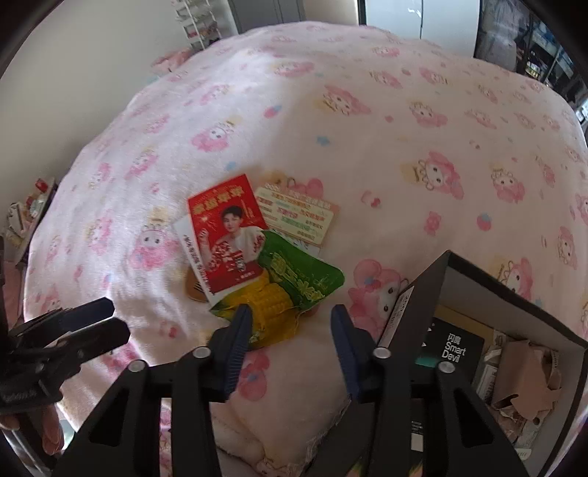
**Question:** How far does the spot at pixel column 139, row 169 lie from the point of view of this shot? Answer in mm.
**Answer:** 349 mm

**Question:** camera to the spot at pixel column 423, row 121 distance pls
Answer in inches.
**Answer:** 12.0 in

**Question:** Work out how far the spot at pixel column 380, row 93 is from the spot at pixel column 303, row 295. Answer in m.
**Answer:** 0.413 m

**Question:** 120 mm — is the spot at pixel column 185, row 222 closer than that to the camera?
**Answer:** no

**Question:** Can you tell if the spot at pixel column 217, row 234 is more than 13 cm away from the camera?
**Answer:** yes

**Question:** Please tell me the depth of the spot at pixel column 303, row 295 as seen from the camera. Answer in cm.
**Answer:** 20.6 cm

